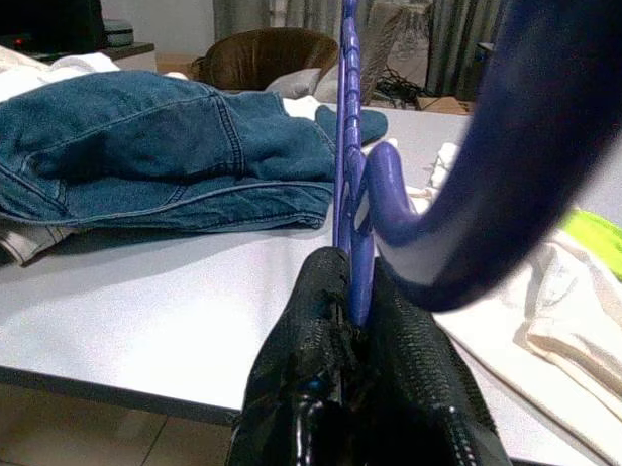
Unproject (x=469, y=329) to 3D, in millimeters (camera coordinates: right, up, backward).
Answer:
(104, -63, -264)

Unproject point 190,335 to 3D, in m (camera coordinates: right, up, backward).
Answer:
(-0.076, -0.065, -0.257)

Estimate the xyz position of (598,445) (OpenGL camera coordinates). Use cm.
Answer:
(14.2, -10.5, -19.9)

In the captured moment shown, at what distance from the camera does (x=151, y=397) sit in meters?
0.224

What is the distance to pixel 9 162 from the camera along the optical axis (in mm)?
275

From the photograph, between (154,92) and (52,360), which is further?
(154,92)

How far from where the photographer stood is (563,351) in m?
0.238

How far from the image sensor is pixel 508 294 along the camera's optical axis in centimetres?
28.6

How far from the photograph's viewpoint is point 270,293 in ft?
0.962

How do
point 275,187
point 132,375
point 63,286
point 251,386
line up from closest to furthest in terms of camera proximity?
point 251,386, point 132,375, point 63,286, point 275,187

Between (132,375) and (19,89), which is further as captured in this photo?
(19,89)

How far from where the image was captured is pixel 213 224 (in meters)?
0.348

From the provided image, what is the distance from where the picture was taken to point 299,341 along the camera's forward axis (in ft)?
0.200

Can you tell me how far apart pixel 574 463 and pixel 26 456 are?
1.023 m

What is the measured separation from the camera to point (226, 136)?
0.371 m

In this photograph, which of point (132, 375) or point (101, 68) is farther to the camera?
point (101, 68)

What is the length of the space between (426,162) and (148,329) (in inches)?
15.54

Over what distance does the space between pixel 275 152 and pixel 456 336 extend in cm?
24.7

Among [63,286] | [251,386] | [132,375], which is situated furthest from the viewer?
[63,286]

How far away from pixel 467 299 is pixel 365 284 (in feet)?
0.066

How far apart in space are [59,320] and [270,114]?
27.7 centimetres

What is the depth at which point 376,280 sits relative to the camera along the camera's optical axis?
0.077 meters

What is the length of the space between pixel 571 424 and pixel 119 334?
262 millimetres
